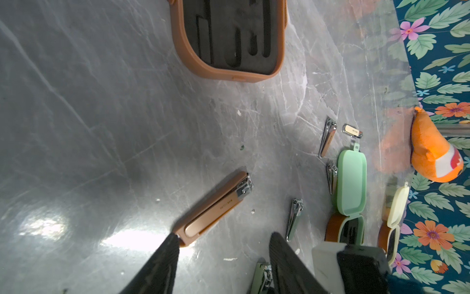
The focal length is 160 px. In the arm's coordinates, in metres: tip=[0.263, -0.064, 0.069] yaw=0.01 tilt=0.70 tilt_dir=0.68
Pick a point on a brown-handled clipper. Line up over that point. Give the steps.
Brown-handled clipper: at (203, 217)
Where the gripper would land: (190, 206)
Gap right in the picture ≈ 0.008 m
Gap up in the picture ≈ -0.008 m
Picture right, in the arm's axes = (cos(yaw), sin(yaw)) = (cos(0.01), sin(0.01)) = (1.000, 0.010)
Picture up, in the arm's axes = (-sin(yaw), cos(yaw)) = (-0.010, 1.000)
Move = gap right × picture right + gap up × picture up = 0.008 × (1.000, 0.010) + (-0.008) × (-0.010, 1.000) = (0.008, -0.008) m
Target = tip + move = (0.263, -0.064) + (0.008, -0.008) = (0.271, -0.072) m
Length of the move = √(0.008² + (-0.008)²) = 0.011 m
Already lined up (within 0.02 m)? 0.011 < 0.02, so yes
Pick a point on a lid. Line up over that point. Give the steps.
Lid: at (351, 160)
Where the gripper would land: (190, 206)
Gap right in the picture ≈ 0.315 m
Gap up in the picture ≈ 0.016 m
Picture right, in the arm's axes = (cos(yaw), sin(yaw)) = (cos(0.01), sin(0.01)) = (1.000, 0.010)
Picture up, in the arm's axes = (-sin(yaw), cos(yaw)) = (-0.010, 1.000)
Move = gap right × picture right + gap up × picture up = 0.315 × (1.000, 0.010) + 0.016 × (-0.010, 1.000) = (0.315, 0.019) m
Target = tip + move = (0.263, -0.064) + (0.315, 0.019) = (0.578, -0.045) m
Length of the move = √(0.315² + 0.019²) = 0.316 m
Already lined up (within 0.02 m)? 0.316 ≥ 0.02, so no
